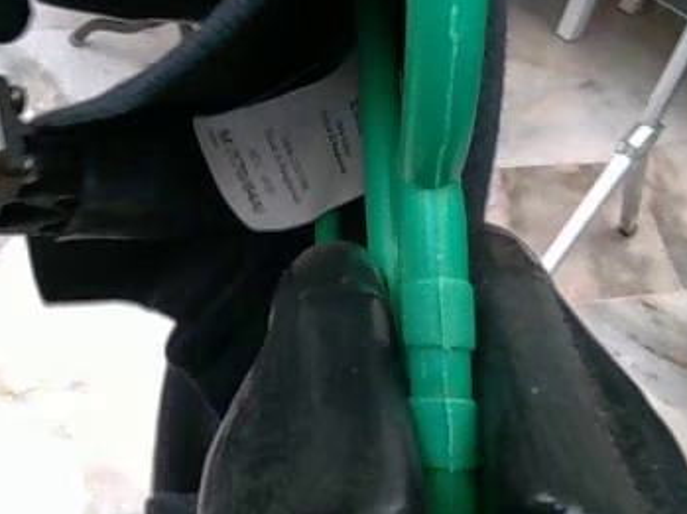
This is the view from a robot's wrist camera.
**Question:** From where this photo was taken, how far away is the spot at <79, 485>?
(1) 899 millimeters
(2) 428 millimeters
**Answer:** 1

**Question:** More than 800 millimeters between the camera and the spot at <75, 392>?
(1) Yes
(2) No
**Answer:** 1

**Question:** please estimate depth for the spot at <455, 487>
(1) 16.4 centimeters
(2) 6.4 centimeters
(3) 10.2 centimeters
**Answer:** 2

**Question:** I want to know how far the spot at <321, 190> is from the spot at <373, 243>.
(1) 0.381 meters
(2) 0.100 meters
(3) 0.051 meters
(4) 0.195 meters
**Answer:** 3

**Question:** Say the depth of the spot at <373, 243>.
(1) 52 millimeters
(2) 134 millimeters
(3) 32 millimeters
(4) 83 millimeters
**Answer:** 4

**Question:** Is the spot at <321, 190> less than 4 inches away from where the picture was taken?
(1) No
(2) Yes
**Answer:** 1

